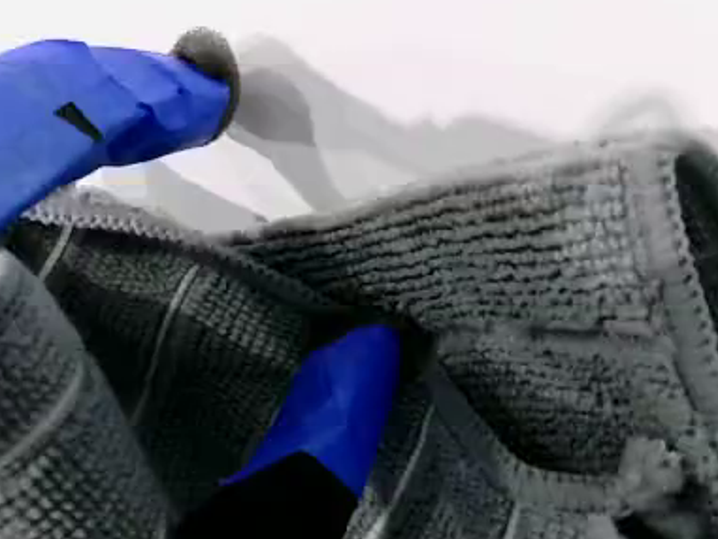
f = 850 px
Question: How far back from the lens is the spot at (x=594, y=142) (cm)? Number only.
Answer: 10.8

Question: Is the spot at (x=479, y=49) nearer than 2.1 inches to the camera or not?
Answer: no

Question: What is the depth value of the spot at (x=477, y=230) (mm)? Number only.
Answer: 115

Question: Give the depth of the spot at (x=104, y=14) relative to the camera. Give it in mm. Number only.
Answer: 163

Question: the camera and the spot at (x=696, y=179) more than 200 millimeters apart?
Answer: no

